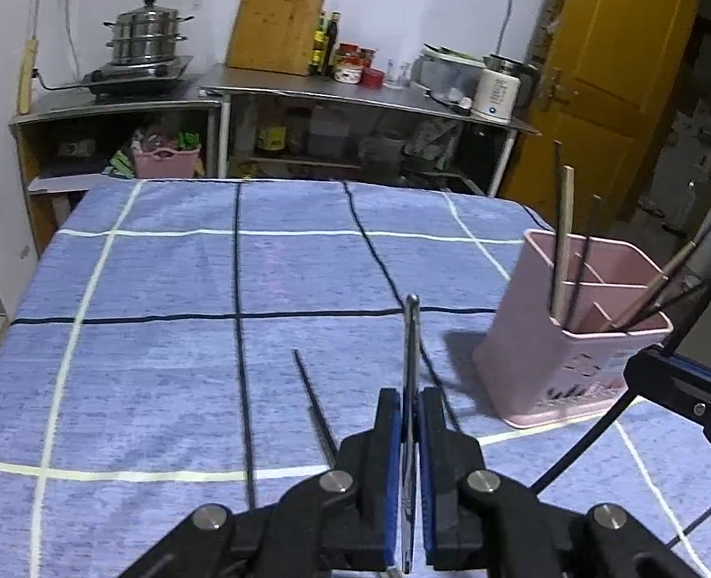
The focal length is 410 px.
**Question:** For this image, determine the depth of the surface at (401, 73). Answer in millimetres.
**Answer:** 1482 mm or so.

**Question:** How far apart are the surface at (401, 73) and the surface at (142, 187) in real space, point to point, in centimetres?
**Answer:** They're about 127.9 cm apart.

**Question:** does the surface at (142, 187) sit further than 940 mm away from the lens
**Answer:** no

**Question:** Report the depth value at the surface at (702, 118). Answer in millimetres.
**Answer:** Roughly 2523 mm.

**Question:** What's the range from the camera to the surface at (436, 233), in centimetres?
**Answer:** 57.6 cm from the camera.

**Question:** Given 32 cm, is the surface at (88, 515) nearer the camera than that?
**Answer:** yes

